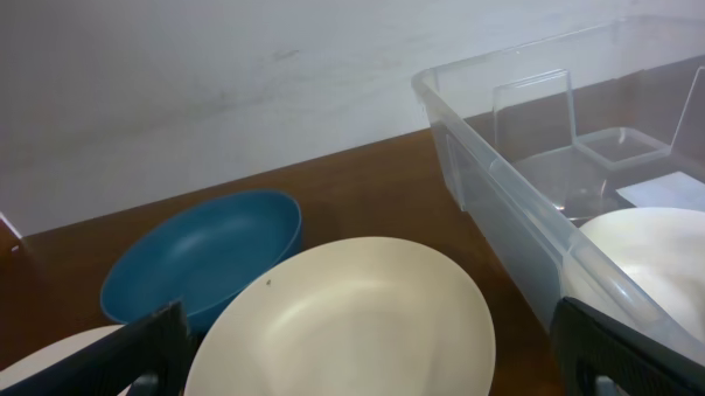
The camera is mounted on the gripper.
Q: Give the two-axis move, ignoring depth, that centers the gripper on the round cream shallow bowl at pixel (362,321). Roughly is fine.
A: 0 in left / 7 in down
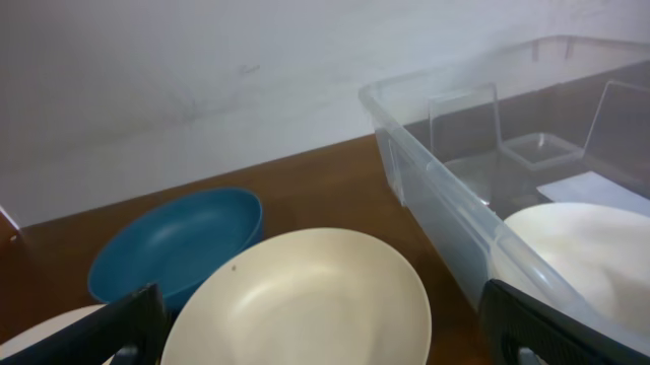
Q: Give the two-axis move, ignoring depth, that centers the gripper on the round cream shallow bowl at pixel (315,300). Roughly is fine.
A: 0 in left / 7 in down
